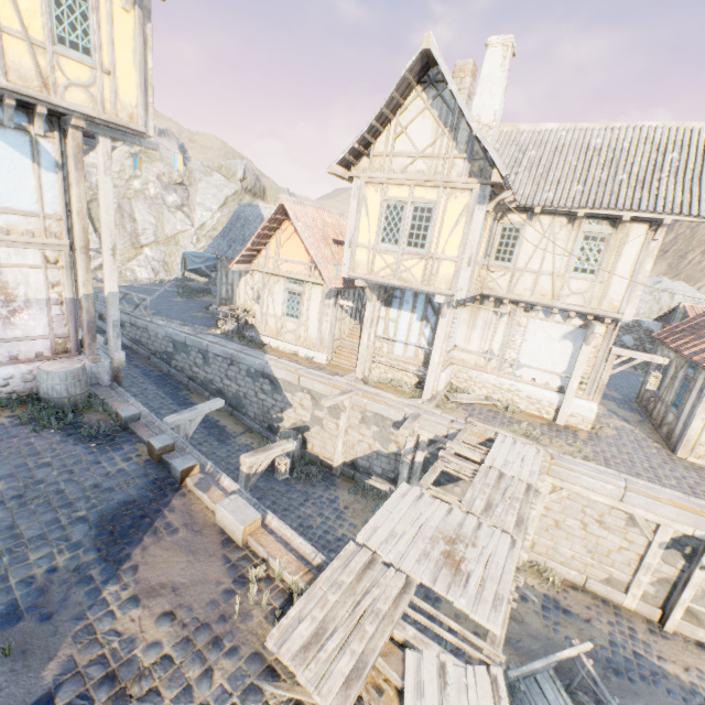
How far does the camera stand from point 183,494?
679 cm

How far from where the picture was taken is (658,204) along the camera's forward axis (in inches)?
391

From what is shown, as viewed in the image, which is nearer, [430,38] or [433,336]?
[430,38]

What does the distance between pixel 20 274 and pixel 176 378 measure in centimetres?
902

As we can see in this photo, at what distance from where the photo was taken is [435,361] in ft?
39.4

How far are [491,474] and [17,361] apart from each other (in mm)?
12043

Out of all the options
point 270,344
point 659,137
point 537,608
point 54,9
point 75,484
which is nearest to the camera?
point 75,484

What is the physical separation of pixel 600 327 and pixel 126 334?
68.0 feet

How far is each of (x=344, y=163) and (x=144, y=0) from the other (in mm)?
5839

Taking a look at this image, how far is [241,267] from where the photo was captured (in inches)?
603

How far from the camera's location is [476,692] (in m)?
4.16

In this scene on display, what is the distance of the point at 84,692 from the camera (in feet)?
12.5

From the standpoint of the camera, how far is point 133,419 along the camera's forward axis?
8.57m

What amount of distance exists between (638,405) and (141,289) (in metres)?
29.6

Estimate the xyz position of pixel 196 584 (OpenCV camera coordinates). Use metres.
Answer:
(-2.27, 3.38, 5.14)

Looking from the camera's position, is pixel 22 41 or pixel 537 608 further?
pixel 537 608

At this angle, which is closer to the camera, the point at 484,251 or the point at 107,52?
the point at 107,52

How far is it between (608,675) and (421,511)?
6.06m

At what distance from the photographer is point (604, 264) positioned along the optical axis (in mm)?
10953

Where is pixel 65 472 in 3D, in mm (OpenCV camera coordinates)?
(-5613, 2338, 6895)

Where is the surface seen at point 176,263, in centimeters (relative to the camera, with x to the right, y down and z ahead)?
(-1897, -958, 3806)

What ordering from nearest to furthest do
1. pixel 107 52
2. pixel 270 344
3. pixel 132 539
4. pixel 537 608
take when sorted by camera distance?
pixel 132 539
pixel 107 52
pixel 537 608
pixel 270 344

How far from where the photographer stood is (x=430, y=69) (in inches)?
370
